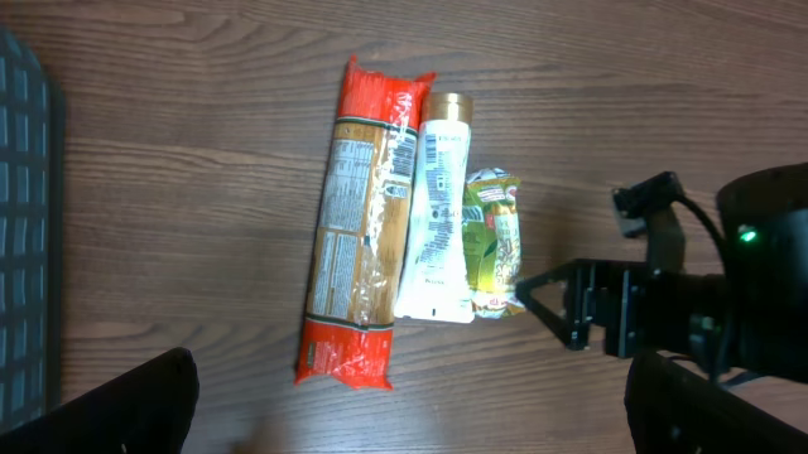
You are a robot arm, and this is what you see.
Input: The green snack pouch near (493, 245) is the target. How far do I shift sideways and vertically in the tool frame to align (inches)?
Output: Right: 3.1 inches / down: 4.2 inches.
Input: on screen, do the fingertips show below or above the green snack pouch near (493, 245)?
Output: Below.
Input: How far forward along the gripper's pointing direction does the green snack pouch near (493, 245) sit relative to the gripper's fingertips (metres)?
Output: 0.258 metres.
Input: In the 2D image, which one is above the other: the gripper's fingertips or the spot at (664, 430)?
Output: The gripper's fingertips.
